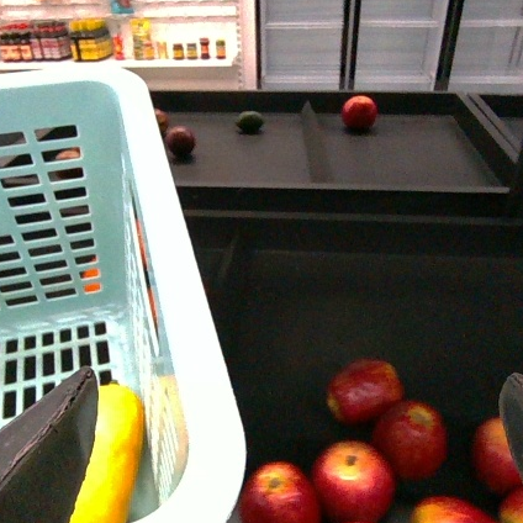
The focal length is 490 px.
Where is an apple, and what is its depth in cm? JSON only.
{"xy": [354, 480], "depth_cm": 47.1}
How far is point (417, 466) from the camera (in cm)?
50.8
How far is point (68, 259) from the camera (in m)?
0.36
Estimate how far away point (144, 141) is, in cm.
25.7
